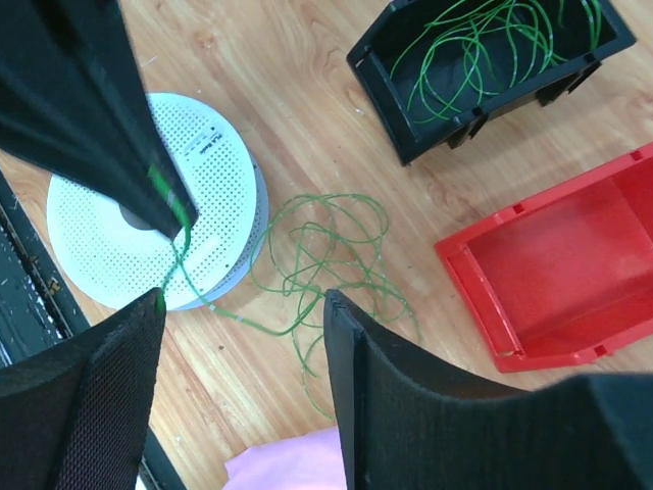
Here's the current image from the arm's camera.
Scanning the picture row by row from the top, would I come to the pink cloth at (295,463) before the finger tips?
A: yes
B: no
B: no
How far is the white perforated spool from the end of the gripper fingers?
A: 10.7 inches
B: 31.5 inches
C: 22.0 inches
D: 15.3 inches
A: 10.7 inches
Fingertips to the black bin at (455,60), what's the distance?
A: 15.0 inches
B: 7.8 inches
A: 15.0 inches
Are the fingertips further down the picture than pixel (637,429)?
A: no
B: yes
A: no
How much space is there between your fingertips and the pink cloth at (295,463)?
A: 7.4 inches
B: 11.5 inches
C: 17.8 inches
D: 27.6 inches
B: 11.5 inches
